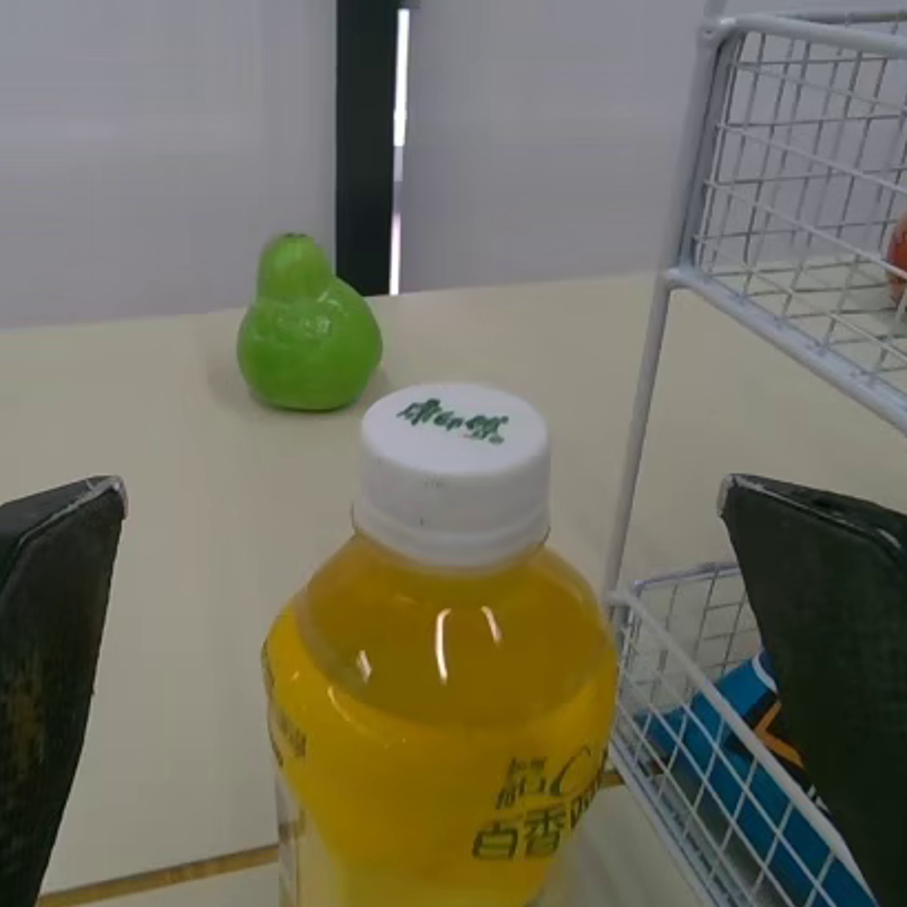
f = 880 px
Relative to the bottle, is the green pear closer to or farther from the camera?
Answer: farther
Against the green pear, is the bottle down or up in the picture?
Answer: down
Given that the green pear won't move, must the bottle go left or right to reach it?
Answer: left
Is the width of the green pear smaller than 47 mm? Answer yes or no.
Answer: no
